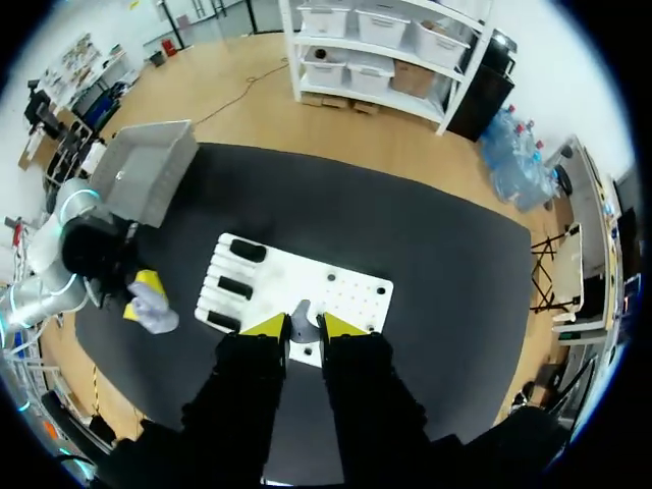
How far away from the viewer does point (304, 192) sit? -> 37.6 centimeters
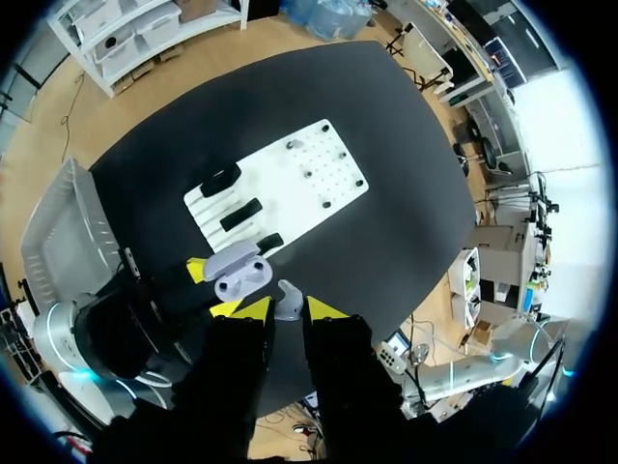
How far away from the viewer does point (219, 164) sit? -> 31.5 centimeters
